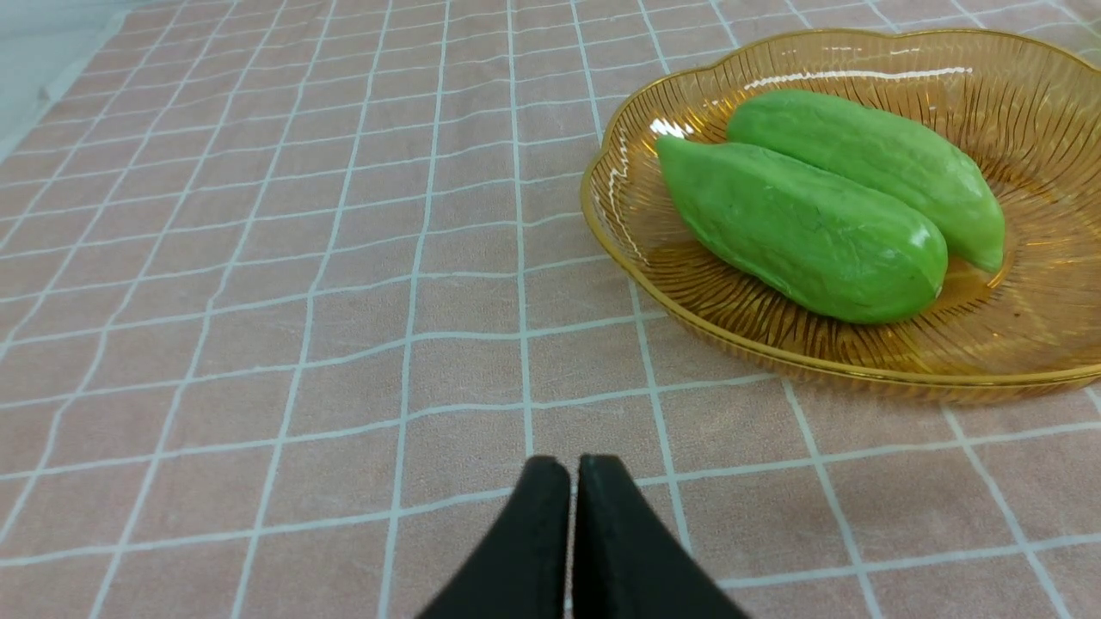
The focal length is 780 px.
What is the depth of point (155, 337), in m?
0.34
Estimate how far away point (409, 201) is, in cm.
40.1
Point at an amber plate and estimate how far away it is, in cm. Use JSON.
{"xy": [1003, 345], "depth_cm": 27.9}
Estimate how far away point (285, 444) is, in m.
0.29
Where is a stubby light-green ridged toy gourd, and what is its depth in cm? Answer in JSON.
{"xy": [854, 140], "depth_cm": 30.9}
